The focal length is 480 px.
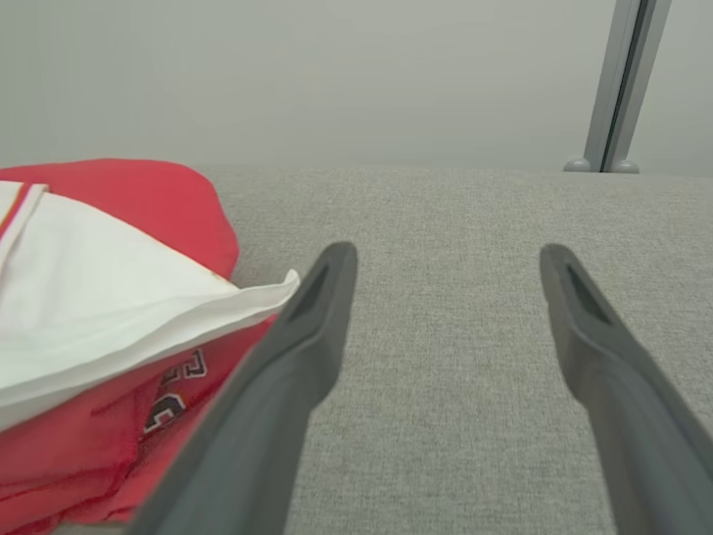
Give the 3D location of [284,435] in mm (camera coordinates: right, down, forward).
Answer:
(-10, 24, 76)

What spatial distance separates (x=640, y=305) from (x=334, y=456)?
171mm

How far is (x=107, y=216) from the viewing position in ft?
0.685

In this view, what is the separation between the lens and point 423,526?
0.175 metres

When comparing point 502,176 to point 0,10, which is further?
point 0,10

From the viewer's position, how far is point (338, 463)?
0.198m

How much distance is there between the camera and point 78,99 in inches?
29.19

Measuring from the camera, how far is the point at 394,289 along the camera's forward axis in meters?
0.271

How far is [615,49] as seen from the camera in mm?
539

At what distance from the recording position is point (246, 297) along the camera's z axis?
182mm

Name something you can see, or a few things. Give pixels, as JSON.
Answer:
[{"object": "garment", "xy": [4, 327]}]

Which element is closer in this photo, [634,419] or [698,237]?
[634,419]

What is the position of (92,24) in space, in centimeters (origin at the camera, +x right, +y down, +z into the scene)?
(-33.5, -31.3, 66.3)

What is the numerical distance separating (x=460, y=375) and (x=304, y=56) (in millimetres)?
537

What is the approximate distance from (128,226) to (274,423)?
0.519ft

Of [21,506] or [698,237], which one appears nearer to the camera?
[21,506]

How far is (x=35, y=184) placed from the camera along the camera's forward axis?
215mm

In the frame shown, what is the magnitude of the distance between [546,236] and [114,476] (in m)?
0.248
